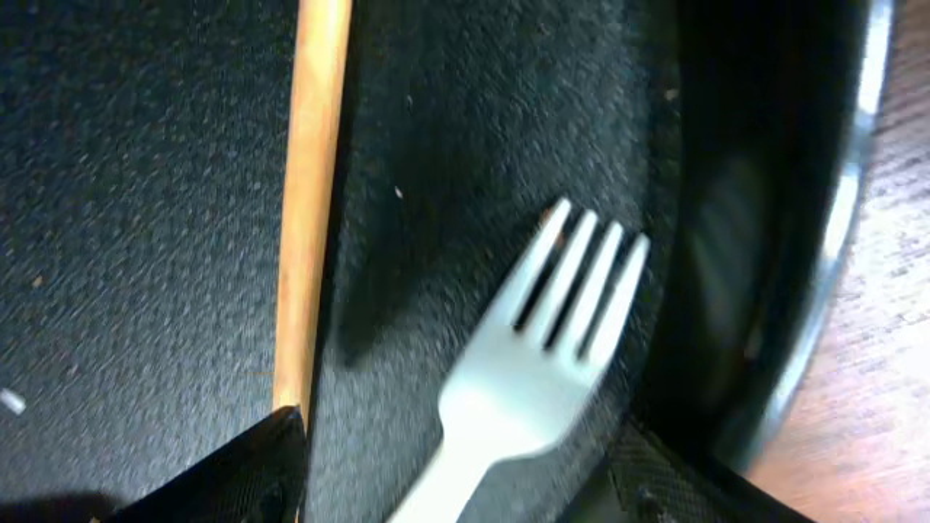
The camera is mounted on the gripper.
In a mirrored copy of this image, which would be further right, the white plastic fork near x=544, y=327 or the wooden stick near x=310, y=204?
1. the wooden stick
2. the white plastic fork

1

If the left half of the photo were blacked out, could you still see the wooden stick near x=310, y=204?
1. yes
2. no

2

